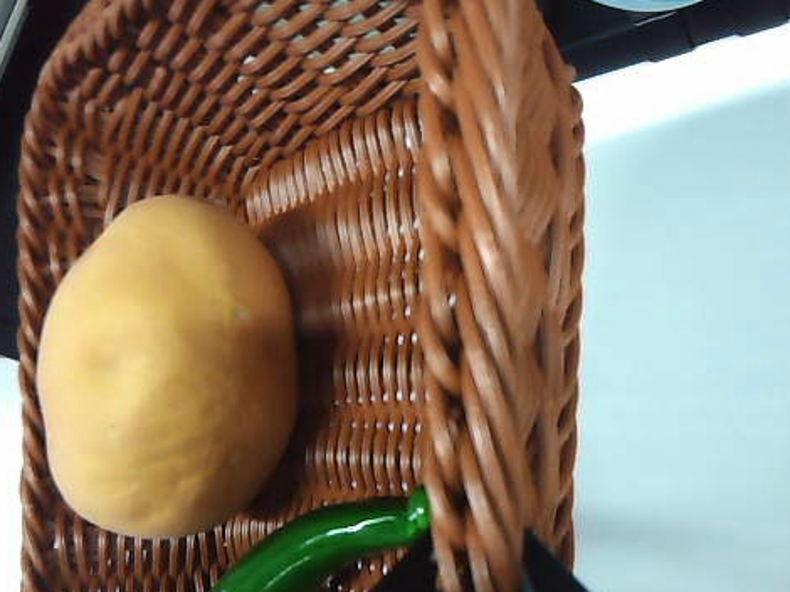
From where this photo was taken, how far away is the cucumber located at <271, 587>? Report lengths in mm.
172 millimeters
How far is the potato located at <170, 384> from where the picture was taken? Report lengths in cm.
18.2 centimeters
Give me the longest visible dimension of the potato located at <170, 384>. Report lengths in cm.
8.9 centimeters
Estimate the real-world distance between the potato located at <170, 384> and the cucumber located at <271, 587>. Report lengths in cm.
5.4 centimeters
